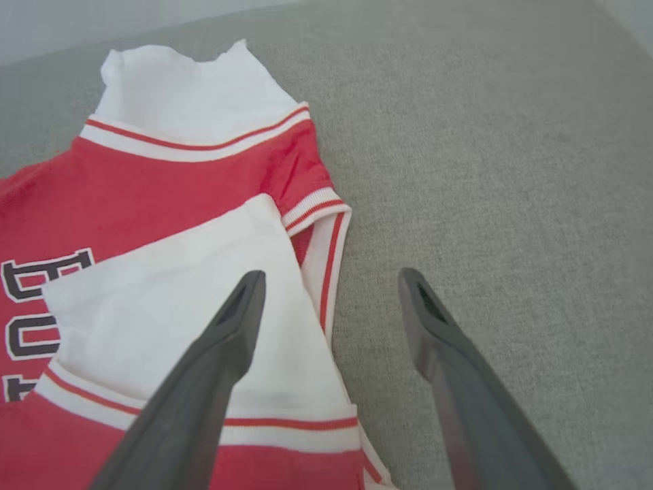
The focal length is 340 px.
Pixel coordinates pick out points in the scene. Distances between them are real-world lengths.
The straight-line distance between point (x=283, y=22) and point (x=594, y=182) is 29.1 cm.
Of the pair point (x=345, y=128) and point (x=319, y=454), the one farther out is point (x=345, y=128).
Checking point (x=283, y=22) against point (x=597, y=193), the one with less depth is point (x=597, y=193).
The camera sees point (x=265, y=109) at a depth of 22.9 cm.
